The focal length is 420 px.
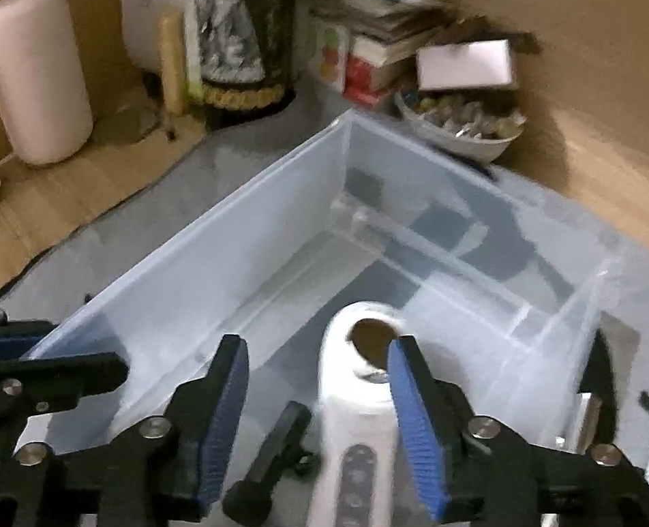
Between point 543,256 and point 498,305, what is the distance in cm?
4.7

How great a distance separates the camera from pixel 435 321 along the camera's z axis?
23.2 cm

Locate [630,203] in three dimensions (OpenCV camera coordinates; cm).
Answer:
(28.3, -5.2, 31.1)

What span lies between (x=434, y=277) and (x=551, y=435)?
4.61 inches

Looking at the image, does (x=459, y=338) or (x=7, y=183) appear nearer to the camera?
(x=459, y=338)

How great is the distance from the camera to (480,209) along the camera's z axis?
204 mm

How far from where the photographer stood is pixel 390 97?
0.316 m

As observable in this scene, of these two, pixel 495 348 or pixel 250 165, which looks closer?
pixel 495 348

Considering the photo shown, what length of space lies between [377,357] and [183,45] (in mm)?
307

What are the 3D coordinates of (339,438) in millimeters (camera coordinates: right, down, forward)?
(6, 72, 163)

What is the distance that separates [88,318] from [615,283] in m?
0.323

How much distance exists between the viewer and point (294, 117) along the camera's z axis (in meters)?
0.307

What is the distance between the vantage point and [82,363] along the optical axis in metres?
0.126

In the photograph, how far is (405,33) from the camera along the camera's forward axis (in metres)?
0.272

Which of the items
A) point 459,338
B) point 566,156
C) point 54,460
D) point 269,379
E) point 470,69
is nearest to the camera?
point 54,460

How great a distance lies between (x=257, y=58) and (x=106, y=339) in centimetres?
20.6

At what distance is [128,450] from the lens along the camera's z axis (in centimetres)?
7.0

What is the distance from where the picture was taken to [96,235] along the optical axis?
0.832 ft

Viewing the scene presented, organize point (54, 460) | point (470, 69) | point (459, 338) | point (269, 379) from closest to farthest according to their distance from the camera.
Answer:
1. point (54, 460)
2. point (269, 379)
3. point (459, 338)
4. point (470, 69)

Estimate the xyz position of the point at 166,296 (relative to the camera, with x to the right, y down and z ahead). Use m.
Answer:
(-0.066, 0.014, 0.169)

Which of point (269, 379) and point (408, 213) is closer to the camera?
point (269, 379)

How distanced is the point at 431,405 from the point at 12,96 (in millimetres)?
354

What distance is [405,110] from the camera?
0.308 meters
